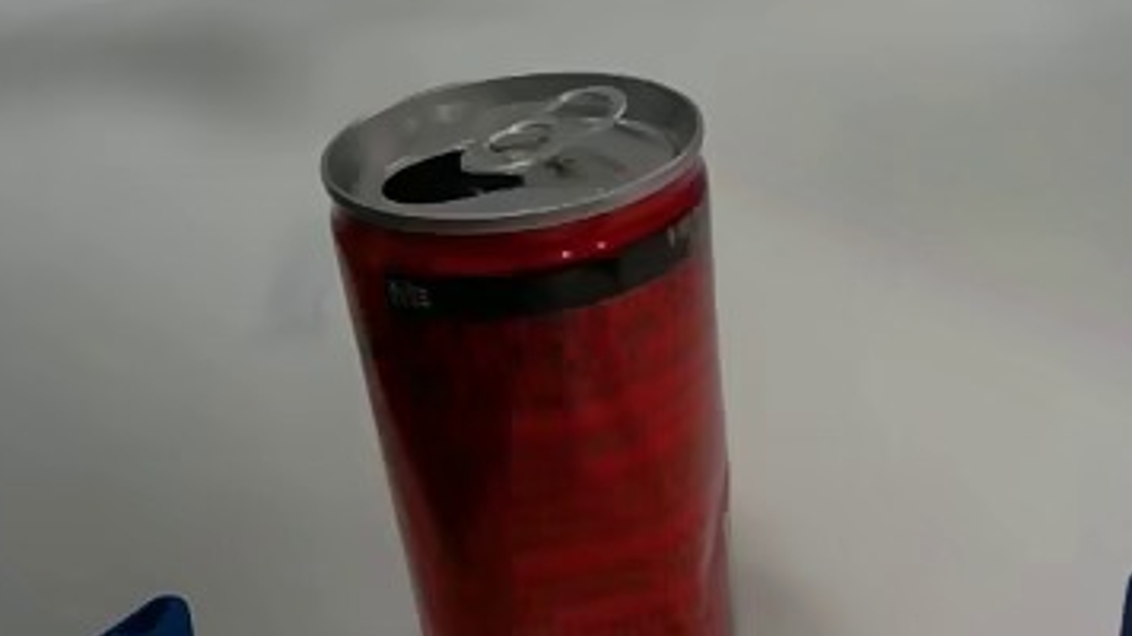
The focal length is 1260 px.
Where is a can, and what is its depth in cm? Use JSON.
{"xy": [535, 325], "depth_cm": 15.5}
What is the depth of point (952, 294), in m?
0.330
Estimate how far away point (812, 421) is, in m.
0.284
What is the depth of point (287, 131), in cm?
48.0
